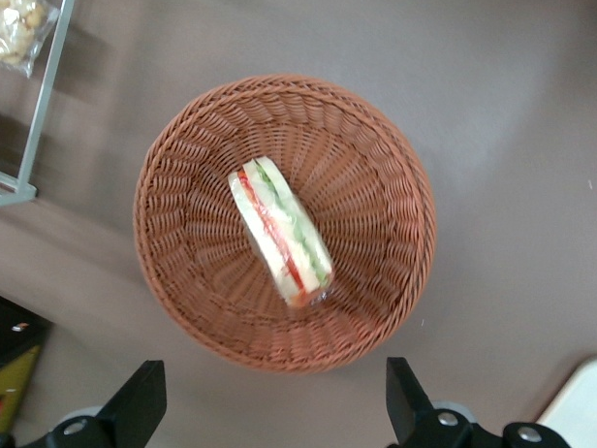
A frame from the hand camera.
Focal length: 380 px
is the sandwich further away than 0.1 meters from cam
yep
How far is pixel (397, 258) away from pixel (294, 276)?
0.134 meters
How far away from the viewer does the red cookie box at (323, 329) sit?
not in the image
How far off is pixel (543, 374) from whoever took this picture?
0.421 meters
